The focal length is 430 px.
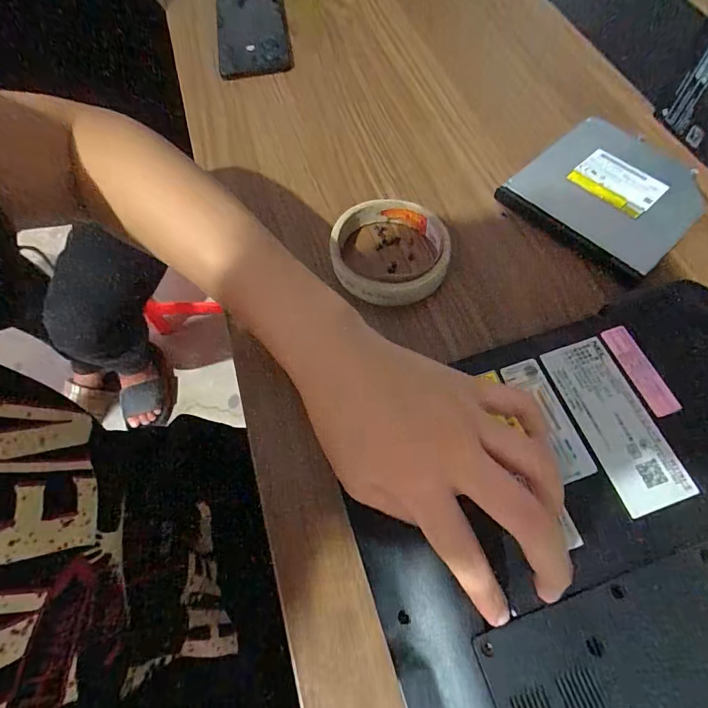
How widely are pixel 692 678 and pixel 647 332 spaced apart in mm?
172

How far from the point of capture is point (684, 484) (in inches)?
8.54

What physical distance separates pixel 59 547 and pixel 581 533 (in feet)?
0.821

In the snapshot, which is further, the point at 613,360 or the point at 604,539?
the point at 613,360

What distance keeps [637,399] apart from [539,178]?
20.0 cm

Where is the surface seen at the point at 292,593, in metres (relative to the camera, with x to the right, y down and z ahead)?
(-0.033, 0.132, 0.243)

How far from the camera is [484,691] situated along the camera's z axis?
0.188m

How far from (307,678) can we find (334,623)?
0.027 metres

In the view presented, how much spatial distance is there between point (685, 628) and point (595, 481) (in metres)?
0.069

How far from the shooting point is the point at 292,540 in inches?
9.88

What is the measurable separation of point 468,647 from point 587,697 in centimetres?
5.2

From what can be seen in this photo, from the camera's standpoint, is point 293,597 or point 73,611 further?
point 293,597

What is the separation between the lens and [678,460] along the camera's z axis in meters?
0.222

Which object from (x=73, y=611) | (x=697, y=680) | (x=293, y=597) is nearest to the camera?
(x=697, y=680)

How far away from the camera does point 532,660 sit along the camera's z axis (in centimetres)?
19.0

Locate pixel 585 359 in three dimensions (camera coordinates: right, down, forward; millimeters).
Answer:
(138, 3, 249)

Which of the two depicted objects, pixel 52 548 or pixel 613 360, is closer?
pixel 52 548

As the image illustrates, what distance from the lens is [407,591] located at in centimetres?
21.1

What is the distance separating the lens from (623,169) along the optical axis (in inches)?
13.44

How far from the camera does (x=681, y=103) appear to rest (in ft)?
1.152

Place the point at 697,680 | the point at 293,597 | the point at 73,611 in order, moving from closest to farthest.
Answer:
the point at 697,680
the point at 73,611
the point at 293,597

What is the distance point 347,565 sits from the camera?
242mm

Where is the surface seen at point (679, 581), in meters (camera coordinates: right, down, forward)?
(0.154, 0.107, 0.198)
